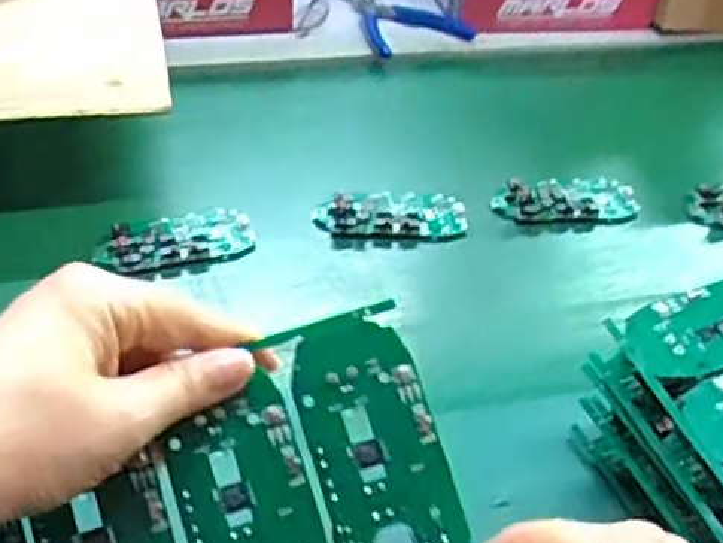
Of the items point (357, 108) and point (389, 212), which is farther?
point (357, 108)

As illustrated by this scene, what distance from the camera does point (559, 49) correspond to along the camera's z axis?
789 millimetres

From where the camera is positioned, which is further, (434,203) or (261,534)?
(434,203)

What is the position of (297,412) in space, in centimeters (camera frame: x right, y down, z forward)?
(-2.2, 4.9, 31.6)

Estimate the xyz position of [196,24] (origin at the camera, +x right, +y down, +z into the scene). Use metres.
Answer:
(-0.138, -0.206, 0.759)

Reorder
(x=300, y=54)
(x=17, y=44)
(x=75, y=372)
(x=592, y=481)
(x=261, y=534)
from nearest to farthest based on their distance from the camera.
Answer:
(x=75, y=372)
(x=261, y=534)
(x=592, y=481)
(x=17, y=44)
(x=300, y=54)

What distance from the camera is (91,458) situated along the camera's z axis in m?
0.26

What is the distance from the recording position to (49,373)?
254 millimetres

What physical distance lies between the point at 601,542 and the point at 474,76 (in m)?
0.56

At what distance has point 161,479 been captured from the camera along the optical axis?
30.4cm

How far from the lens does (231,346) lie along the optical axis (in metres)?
0.31

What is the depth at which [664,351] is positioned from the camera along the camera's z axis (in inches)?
16.42

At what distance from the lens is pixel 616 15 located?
2.689ft

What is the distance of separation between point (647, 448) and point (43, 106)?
1.251ft

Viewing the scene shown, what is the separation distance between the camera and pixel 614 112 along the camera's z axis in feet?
2.63

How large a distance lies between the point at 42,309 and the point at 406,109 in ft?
1.78

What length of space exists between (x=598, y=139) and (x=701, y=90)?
104mm

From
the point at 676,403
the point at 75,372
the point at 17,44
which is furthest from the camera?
the point at 17,44

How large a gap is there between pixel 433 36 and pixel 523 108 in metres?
0.10

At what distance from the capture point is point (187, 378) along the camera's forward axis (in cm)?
29.6

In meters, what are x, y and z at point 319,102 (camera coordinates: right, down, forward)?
(-0.036, -0.144, 0.777)

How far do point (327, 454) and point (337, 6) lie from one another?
1.900ft

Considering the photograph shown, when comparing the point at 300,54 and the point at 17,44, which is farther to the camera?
the point at 300,54
